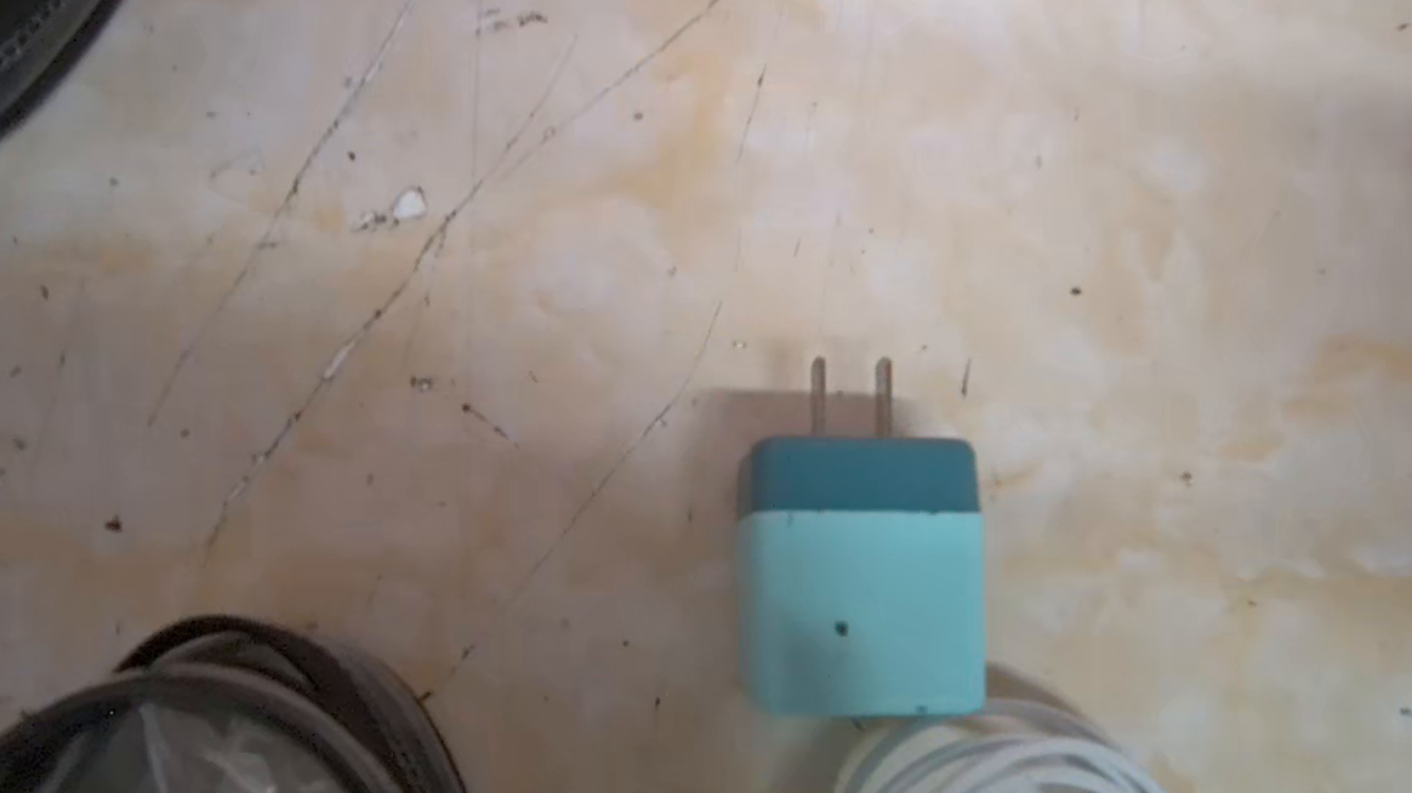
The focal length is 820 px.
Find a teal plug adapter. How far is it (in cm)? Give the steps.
Location: (859, 538)
Edges: (737, 538), (981, 535)
Size in the image = √((981 - 737)² + (538 - 535)²) = 244 px
Physical size ≈ 4.2 cm
Distance from the camera = focal length · physical size / size in the image = 820 · 4.2 / 244 = 14.1 cm
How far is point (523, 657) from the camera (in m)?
0.155
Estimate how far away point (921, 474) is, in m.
0.141
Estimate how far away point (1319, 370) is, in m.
0.186
